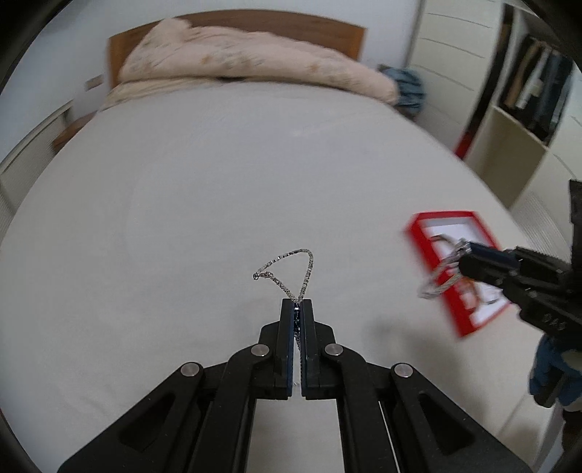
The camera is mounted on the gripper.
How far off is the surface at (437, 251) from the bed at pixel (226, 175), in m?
0.375 m.
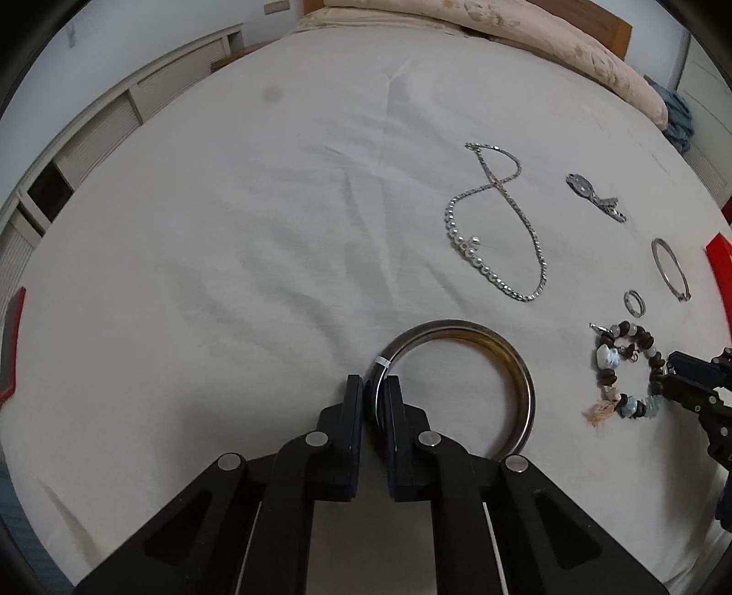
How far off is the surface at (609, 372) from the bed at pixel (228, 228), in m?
0.271 m.
